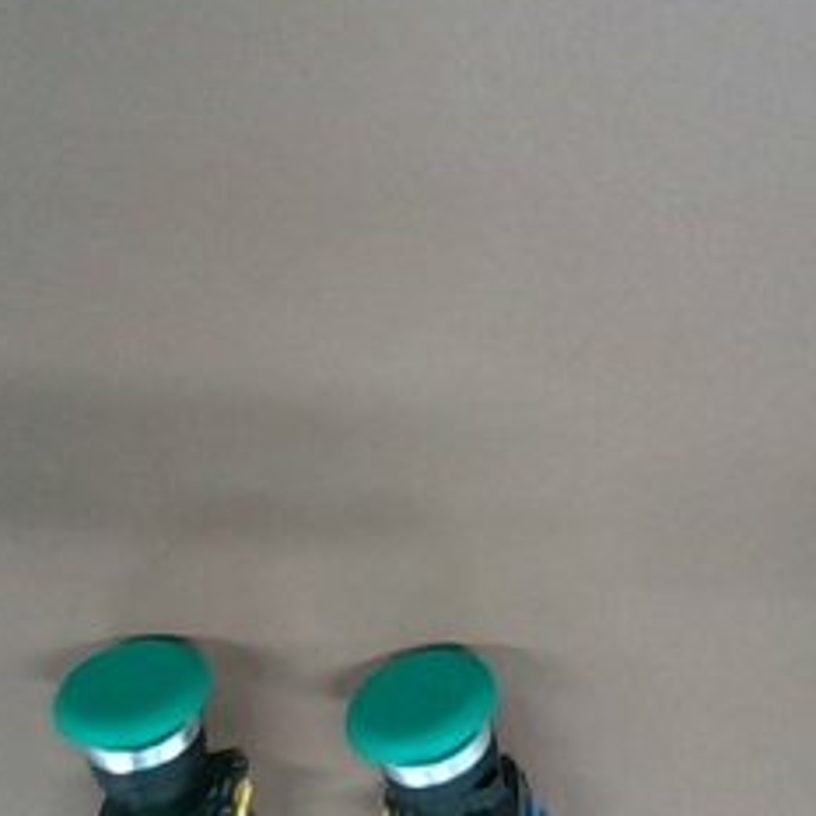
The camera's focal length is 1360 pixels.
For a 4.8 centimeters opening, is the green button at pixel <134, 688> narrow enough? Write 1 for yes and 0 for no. 1
